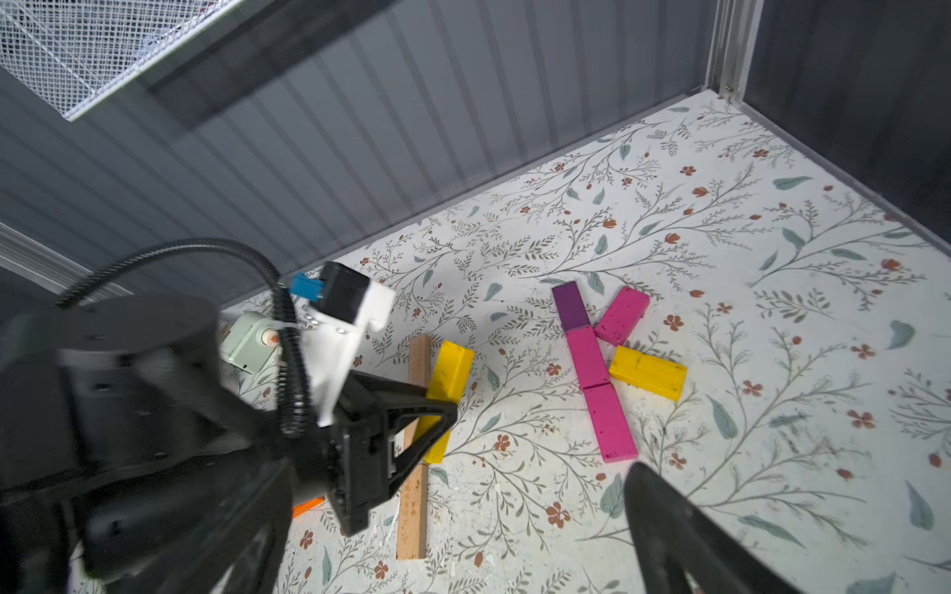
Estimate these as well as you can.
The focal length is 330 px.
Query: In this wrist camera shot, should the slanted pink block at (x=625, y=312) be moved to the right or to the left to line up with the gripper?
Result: Left
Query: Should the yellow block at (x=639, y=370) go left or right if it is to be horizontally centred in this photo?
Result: Left
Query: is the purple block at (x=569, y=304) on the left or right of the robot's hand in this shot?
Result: Right
